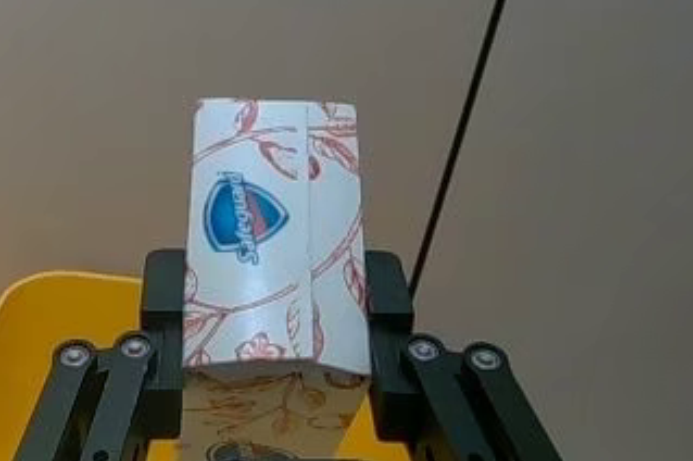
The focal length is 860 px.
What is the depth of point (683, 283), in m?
0.427
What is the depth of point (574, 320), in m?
0.435
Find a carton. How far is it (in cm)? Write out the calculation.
Location: (276, 364)
Opposite edges: (187, 280), (363, 284)
Size in pixels = √((363 - 187)² + (284 - 280)²) = 176 px
Physical size ≈ 3.2 cm
Depth = focal length · physical size / size in pixels = 860 · 3.2 / 176 = 15.6 cm
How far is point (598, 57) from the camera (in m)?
0.381
